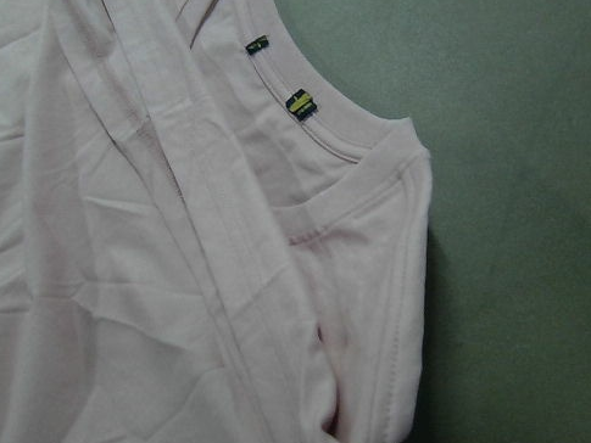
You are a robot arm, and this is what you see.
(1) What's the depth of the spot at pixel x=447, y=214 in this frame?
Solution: 25.3 centimetres
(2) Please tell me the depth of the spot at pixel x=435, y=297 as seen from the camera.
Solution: 24.3 centimetres
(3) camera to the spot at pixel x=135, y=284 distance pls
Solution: 27.7 centimetres
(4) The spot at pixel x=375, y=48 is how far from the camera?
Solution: 29.2 centimetres
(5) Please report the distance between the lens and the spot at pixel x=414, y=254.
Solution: 23.1 centimetres
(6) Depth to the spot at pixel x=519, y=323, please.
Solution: 23.1 centimetres
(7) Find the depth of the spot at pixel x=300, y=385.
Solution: 20.6 centimetres
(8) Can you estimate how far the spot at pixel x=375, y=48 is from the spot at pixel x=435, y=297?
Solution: 13.3 centimetres
